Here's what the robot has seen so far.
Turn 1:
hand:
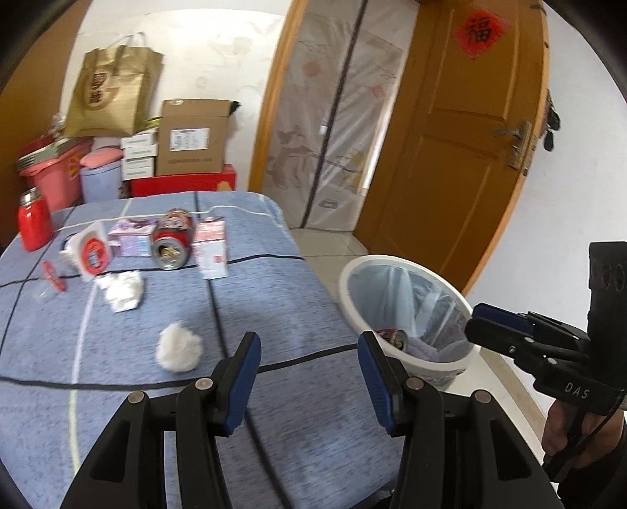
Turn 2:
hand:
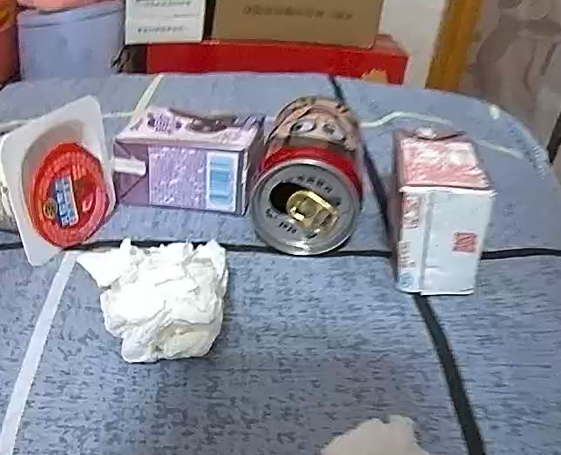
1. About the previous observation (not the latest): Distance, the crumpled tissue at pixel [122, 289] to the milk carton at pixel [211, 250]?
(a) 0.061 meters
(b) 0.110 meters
b
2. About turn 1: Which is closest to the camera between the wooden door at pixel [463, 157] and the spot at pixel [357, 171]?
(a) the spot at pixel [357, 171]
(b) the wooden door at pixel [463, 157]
b
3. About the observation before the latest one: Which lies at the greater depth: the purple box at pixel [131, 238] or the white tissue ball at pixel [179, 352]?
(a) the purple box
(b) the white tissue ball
a
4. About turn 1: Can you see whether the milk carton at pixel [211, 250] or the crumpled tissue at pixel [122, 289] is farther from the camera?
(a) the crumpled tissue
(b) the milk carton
b
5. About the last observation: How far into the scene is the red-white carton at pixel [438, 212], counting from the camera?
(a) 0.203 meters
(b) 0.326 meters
a
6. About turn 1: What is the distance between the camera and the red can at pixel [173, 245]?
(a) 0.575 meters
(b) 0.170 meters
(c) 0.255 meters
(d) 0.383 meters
c
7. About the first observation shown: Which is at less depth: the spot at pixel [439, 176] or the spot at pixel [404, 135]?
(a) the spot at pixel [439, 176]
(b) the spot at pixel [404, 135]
a
